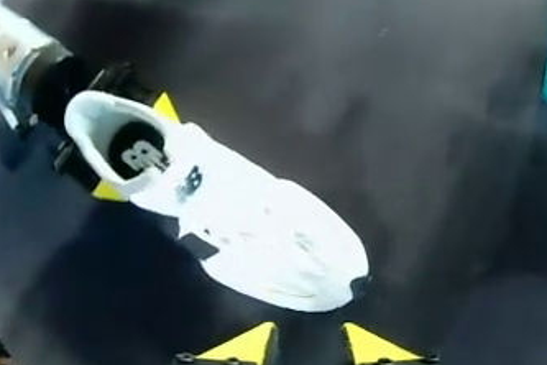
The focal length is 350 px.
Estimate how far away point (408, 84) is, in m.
0.354
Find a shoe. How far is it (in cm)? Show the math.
Pixel: (258, 231)
Endpoints: (187, 247), (240, 156)
Size in pixels = √((240 - 187)² + (247 - 156)²) = 105 px
Physical size ≈ 8.3 cm
Distance = focal length · physical size / size in pixels = 350 · 8.3 / 105 = 27.7 cm
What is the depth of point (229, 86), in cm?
36.0
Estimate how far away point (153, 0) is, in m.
0.389
